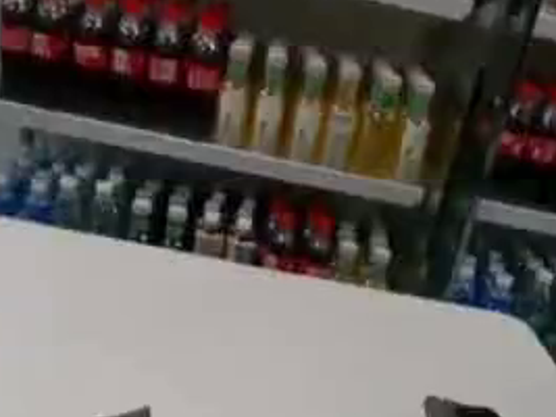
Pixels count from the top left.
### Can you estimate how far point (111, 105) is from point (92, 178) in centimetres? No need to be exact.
The 3D distance between point (92, 178) and point (111, 105) comes to 18cm.

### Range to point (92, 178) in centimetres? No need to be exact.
The scene depth at point (92, 178) is 149cm.

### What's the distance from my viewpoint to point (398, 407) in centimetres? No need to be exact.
The camera's distance to point (398, 407) comes out to 48cm.

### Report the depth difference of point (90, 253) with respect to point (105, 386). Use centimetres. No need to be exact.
The extra depth of point (90, 253) over point (105, 386) is 19cm.

